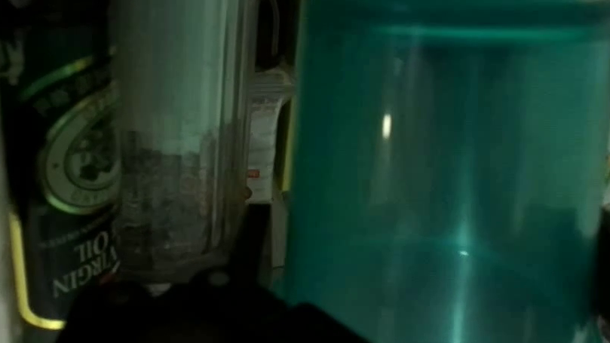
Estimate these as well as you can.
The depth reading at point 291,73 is 29 centimeters.
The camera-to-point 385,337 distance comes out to 13 centimeters.
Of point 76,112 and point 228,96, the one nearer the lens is point 76,112.
